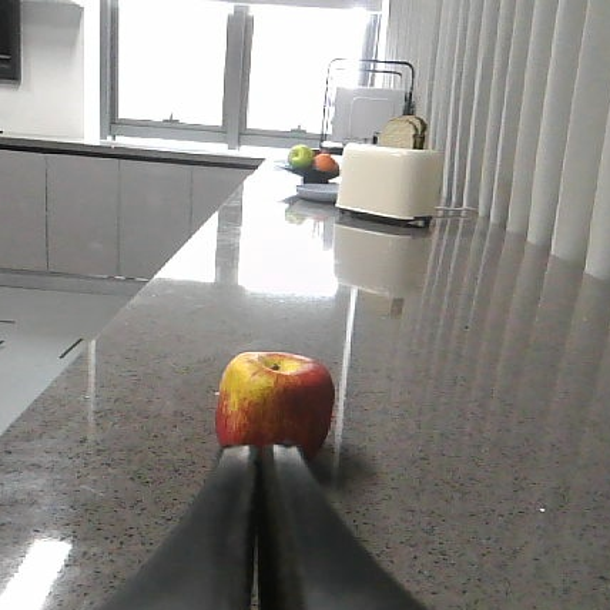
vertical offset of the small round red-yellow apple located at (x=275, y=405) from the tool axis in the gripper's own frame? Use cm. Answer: 12.1 down
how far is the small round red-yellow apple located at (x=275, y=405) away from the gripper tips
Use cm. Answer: 28.3
